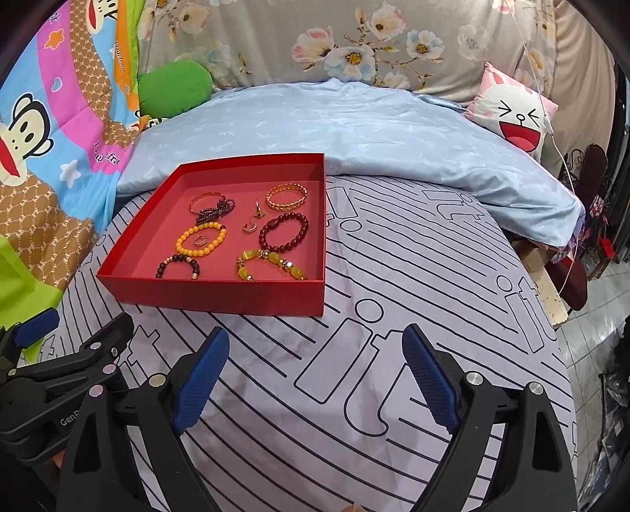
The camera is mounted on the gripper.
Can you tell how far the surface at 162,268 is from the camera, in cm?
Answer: Maybe 24.5 cm.
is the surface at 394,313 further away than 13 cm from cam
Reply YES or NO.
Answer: YES.
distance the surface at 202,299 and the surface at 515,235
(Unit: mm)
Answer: Straight line: 585 mm.
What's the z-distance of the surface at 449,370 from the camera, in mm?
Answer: Close to 69 mm.
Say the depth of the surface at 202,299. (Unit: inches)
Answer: I'd say 7.6 in.
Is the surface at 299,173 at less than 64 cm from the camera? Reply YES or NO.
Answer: YES.
